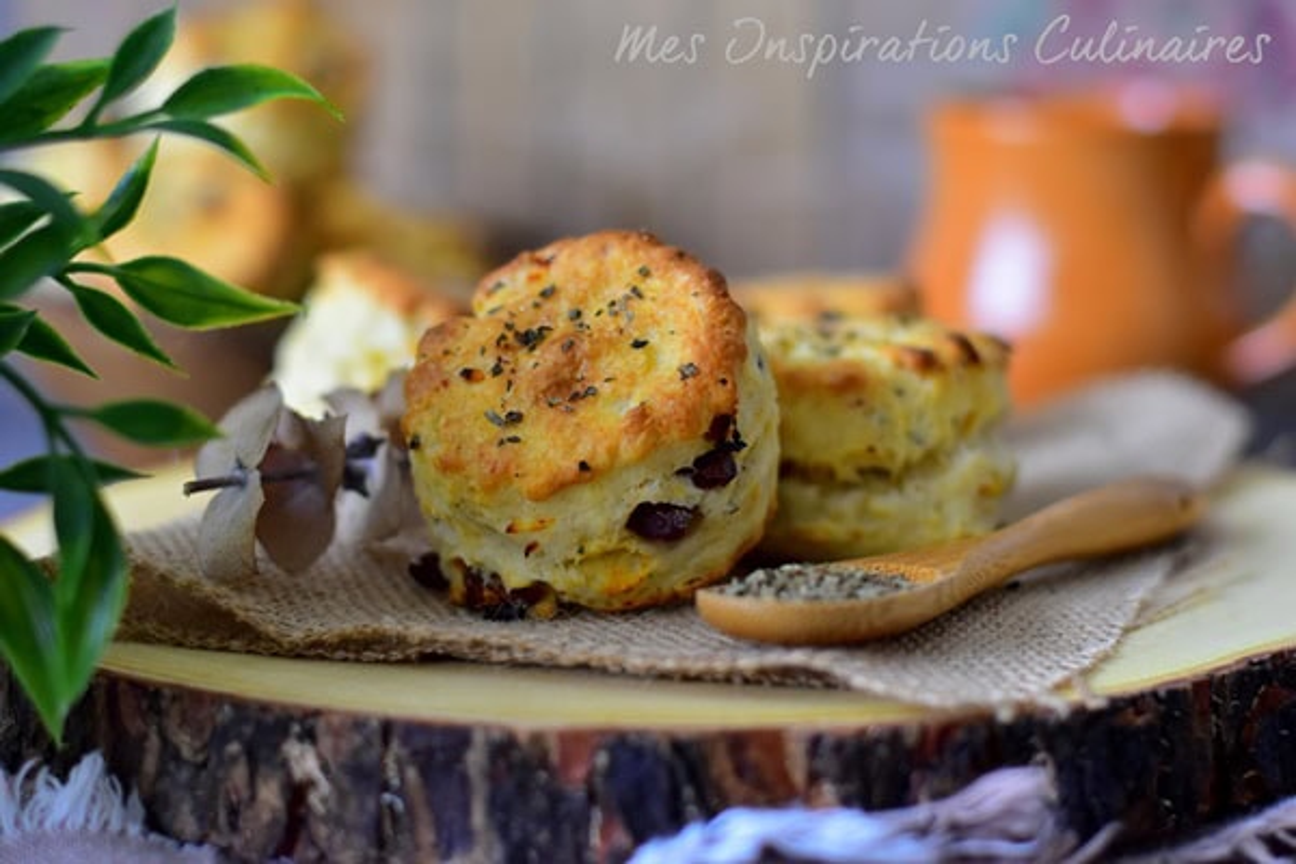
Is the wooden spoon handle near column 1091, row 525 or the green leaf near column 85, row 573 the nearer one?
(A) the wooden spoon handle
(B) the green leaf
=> B
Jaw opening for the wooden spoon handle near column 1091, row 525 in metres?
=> 0.012 metres
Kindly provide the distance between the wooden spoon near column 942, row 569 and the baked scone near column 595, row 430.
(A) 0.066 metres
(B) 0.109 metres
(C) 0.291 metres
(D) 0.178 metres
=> A
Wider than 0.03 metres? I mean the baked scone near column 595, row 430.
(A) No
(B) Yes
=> B
